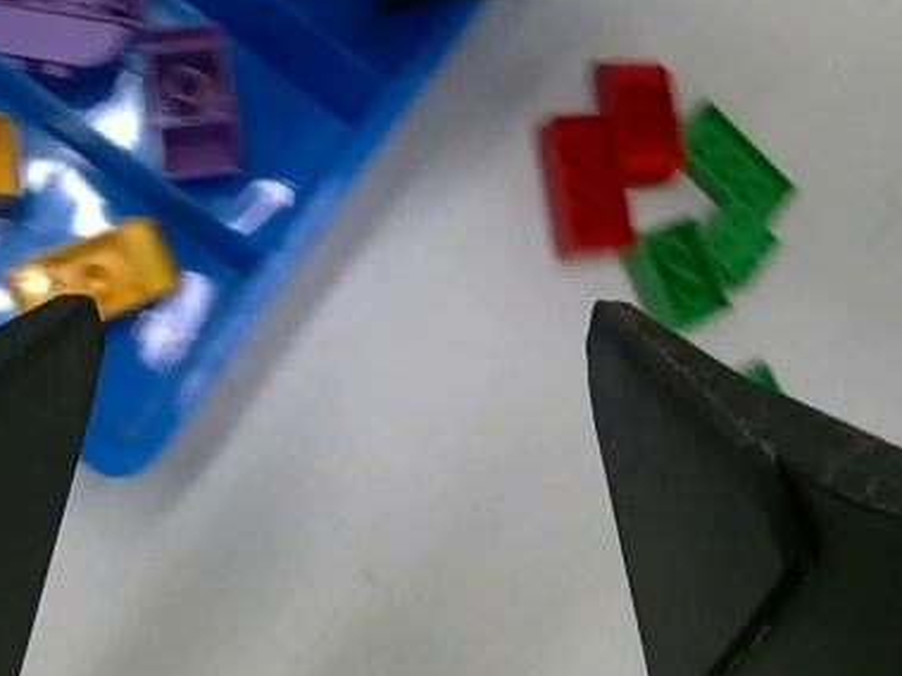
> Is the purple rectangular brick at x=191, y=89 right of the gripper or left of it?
left
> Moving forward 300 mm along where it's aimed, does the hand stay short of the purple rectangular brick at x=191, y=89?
Nope.
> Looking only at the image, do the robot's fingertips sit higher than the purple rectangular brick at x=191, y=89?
Nope.
